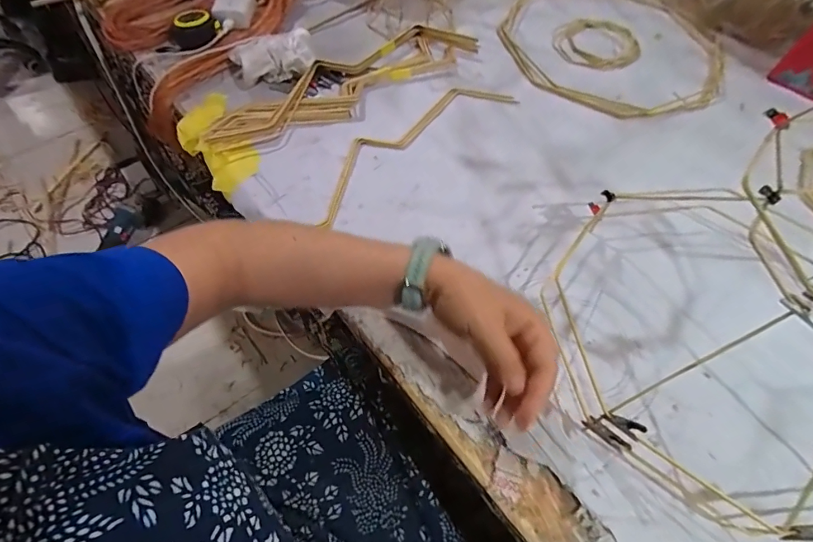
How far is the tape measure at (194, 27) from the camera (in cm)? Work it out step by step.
Edge pixels: (169, 29), (219, 29)
Physical size: about 6.9 cm
Size in pixels = 219 - 169 = 50 px
Focal length: about 430 px
Depth = focal length * physical size / size in pixels = 430 * 6.9 / 50 = 59.3 cm
